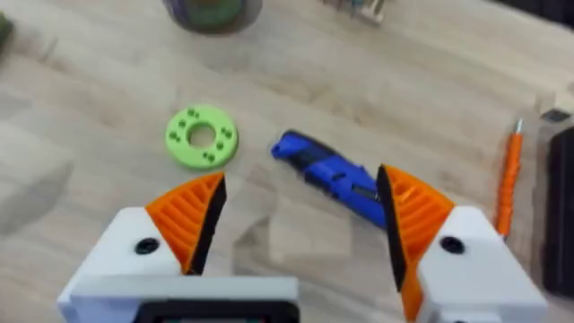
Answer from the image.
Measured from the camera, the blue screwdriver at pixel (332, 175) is 15.8 inches away.
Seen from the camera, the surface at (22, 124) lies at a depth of 16.6 inches.
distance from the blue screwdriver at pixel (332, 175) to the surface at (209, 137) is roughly 6.7 inches
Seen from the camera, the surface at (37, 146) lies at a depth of 16.4 inches.
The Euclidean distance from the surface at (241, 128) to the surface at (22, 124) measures 11.0 inches.
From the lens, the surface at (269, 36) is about 19.6 inches away.
